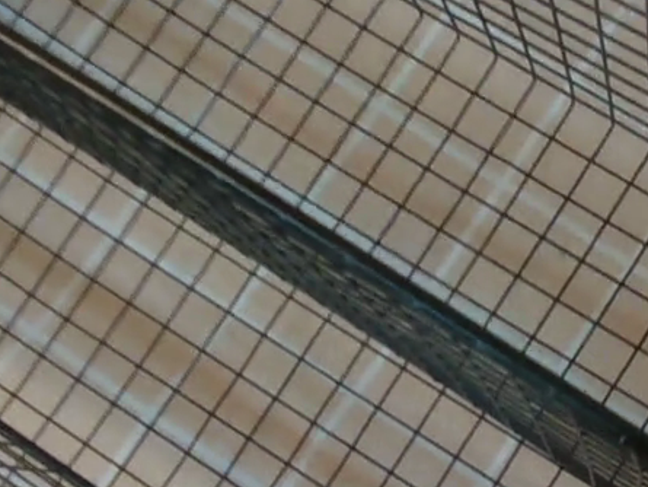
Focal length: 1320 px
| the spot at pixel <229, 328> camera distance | 16 inches |
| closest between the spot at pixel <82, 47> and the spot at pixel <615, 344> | the spot at pixel <615, 344> |
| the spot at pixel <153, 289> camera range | 17 inches |
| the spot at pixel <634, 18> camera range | 16 inches |
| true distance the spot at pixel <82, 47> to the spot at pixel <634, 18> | 7 inches |
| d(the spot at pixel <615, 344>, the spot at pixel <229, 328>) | 5 inches |
